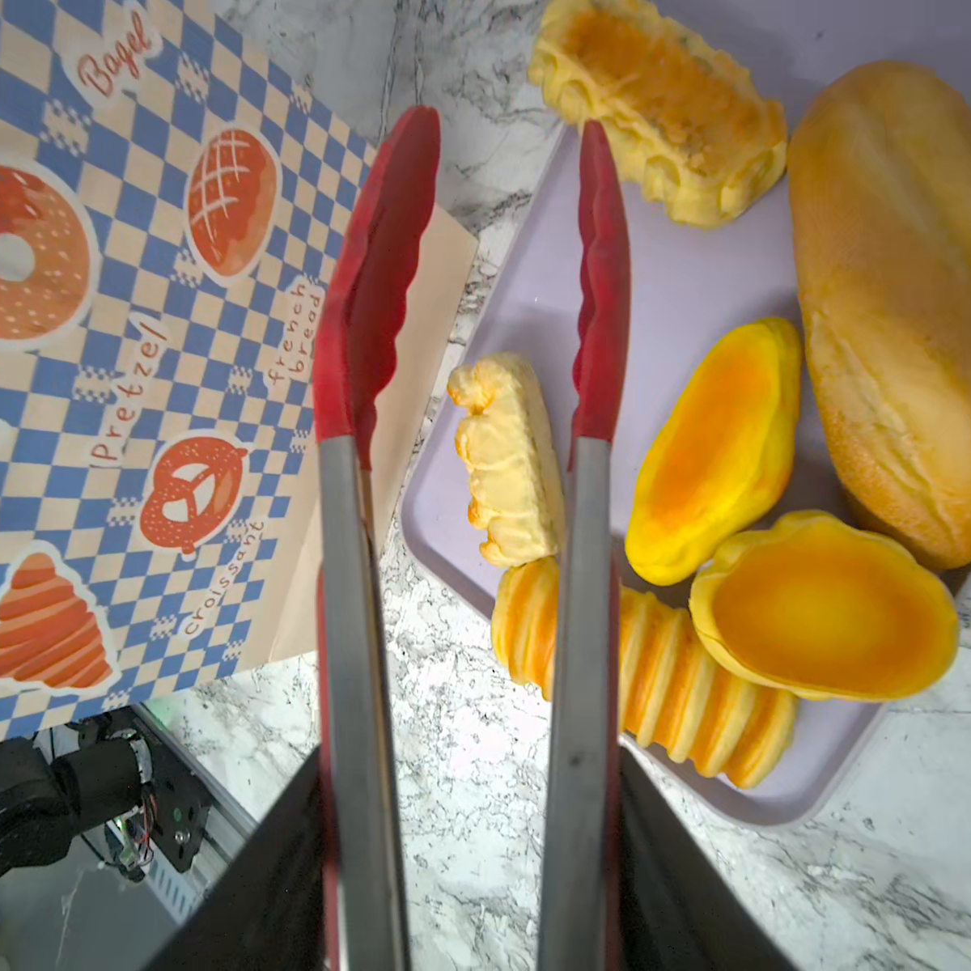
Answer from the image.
Hit the flat lavender tray near (687, 277) from its right side, as seen in the image: would it move toward the picture's middle? Return JSON.
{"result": "yes"}
If you stuck a marker halfway between the pale yellow braided twist near (509, 462) and the ribbed orange roll near (687, 698), which side of the marker would the pale yellow braided twist near (509, 462) be on, right or left? Return JSON.
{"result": "left"}
